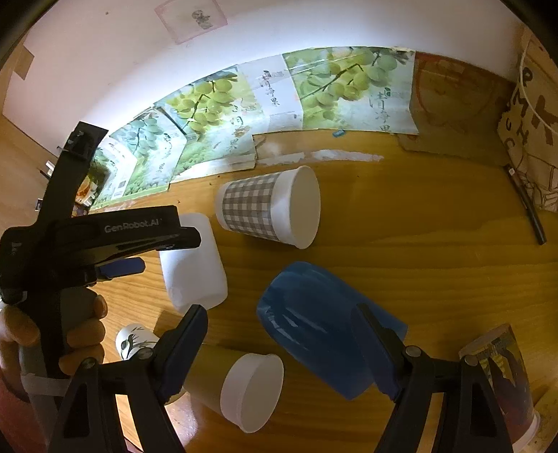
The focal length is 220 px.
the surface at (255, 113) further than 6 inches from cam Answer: Yes.
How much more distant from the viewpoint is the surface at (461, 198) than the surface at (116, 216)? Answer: 3.2 inches.
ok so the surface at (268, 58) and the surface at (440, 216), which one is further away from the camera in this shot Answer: The surface at (268, 58).
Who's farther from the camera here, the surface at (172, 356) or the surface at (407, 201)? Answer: The surface at (407, 201).
